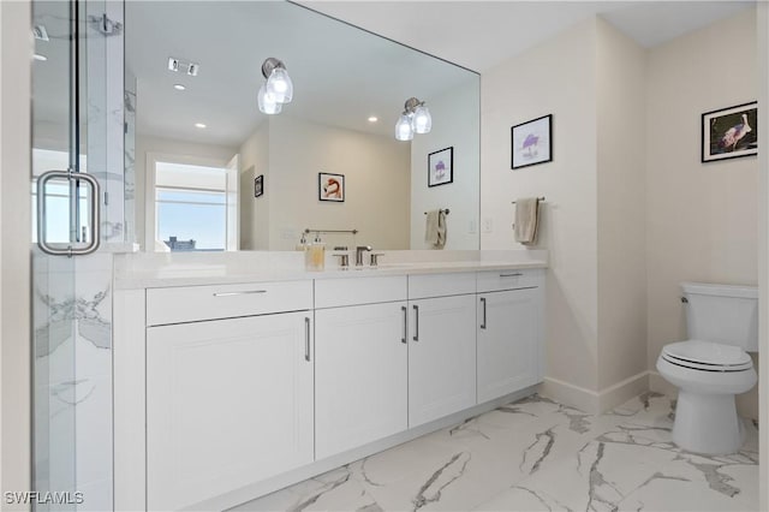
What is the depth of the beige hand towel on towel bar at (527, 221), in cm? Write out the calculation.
Opposite edges: (529, 197), (523, 245)
True size ≈ 31.6 cm
Size in pixels = sqrt((529 - 523)^2 + (245 - 197)^2) = 48 px
Focal length ≈ 380 px
Depth = focal length * true size / size in pixels = 380 * 31.6 / 48 = 250.2 cm
